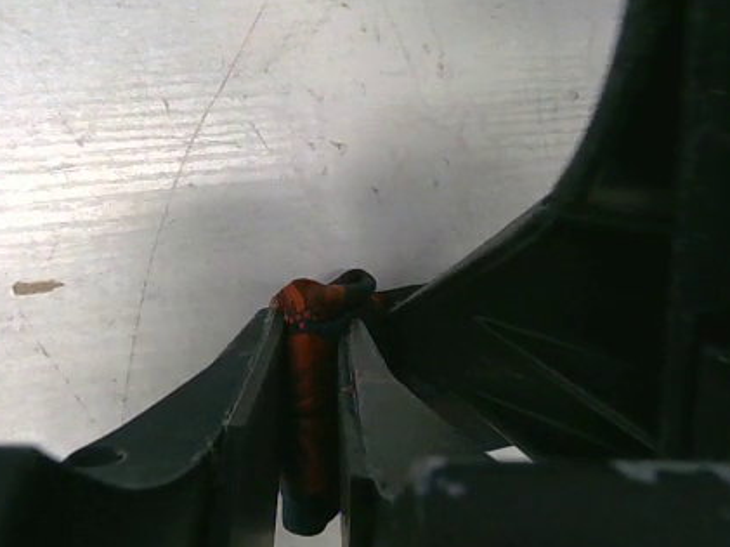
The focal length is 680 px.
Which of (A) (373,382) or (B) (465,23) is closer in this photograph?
(A) (373,382)

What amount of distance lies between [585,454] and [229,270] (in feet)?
0.340

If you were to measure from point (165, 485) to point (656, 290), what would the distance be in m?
0.081

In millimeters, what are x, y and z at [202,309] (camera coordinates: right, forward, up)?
(-45, 188, -10)

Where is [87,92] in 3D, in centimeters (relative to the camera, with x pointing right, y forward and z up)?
(-7.4, 17.6, 4.8)

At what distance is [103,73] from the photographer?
176 millimetres

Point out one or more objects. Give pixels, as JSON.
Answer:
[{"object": "tie", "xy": [309, 428]}]

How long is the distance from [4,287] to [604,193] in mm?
150

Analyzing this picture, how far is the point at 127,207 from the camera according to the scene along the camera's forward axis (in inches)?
7.12

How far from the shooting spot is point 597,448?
0.431 feet

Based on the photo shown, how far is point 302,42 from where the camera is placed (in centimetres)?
18.9

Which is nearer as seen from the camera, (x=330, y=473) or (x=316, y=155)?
(x=330, y=473)

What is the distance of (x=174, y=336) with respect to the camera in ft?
0.612

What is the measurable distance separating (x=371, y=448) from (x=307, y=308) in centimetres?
5.8

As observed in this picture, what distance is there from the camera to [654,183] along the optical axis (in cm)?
9.5

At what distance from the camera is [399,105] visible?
19.7 centimetres

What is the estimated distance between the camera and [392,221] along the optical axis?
199 millimetres

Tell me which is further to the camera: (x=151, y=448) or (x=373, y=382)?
(x=373, y=382)
